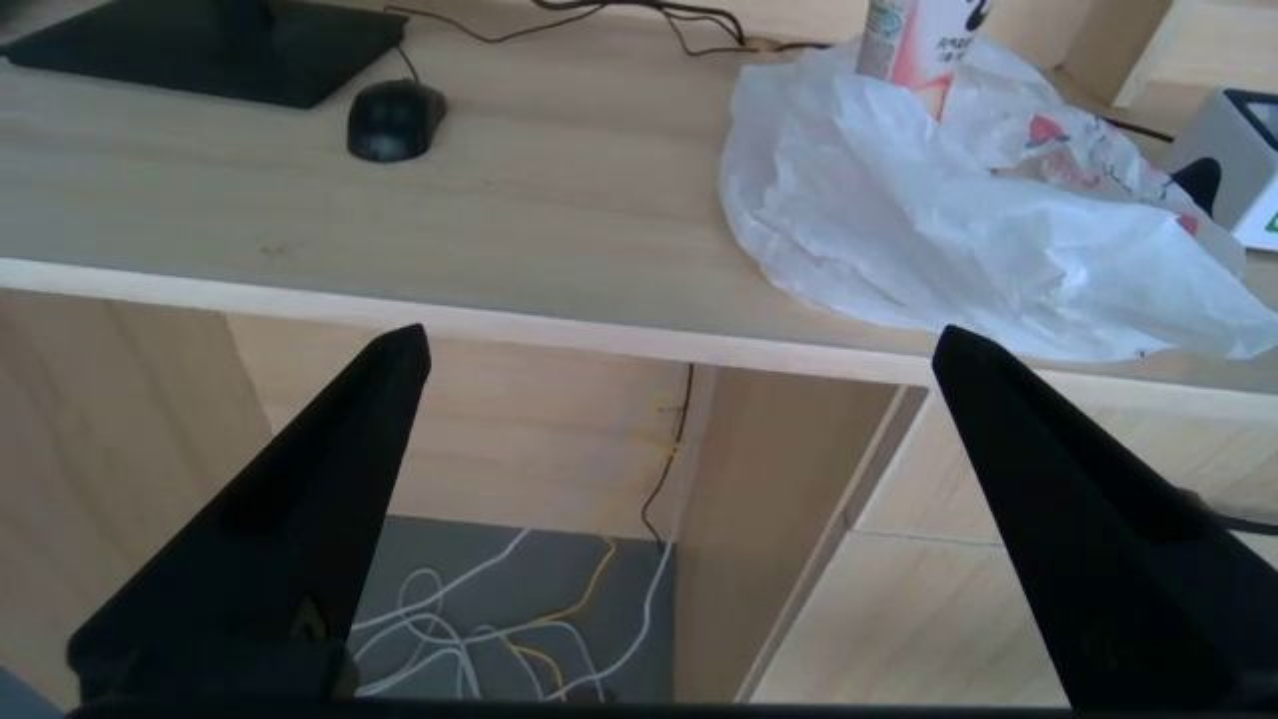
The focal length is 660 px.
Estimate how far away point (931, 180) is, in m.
0.263
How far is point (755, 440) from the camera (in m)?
0.658
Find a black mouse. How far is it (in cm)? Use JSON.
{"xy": [396, 108], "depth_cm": 40.2}
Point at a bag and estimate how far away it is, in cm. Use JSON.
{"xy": [991, 220], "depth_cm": 25.1}
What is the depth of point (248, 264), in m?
0.319
